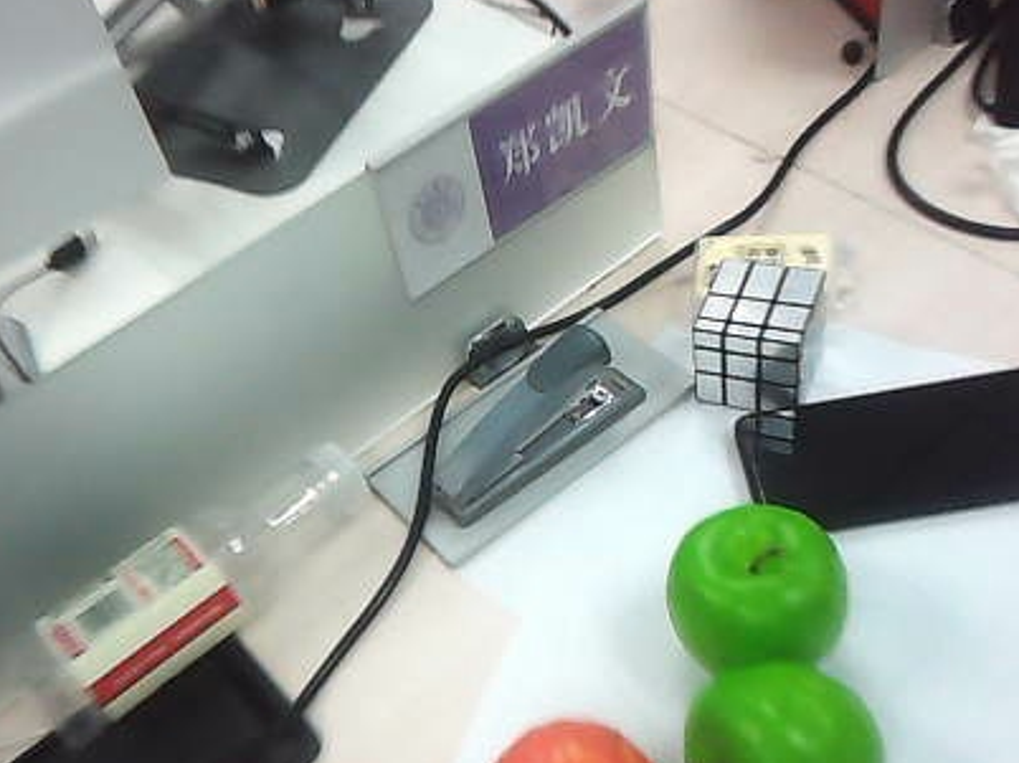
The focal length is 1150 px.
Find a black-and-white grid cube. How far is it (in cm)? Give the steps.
Position in the image: (756, 315)
Edges: (737, 405), (769, 262)
Apparent size = √((769 - 737)² + (405 - 262)²) = 147 px
Physical size ≈ 7.9 cm
Depth = focal length × physical size / apparent size = 1150 × 7.9 / 147 = 61.8 cm
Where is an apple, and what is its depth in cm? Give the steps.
Position in the image: (756, 589)
Edges: (666, 597), (845, 574)
Apparent size = √((845 - 666)² + (597 - 574)²) = 180 px
Physical size ≈ 7.8 cm
Depth = focal length × physical size / apparent size = 1150 × 7.8 / 180 = 49.8 cm
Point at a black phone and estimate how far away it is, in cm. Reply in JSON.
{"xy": [999, 437], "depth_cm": 59.1}
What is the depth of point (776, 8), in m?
0.871
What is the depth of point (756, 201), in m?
0.731
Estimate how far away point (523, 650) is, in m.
0.582
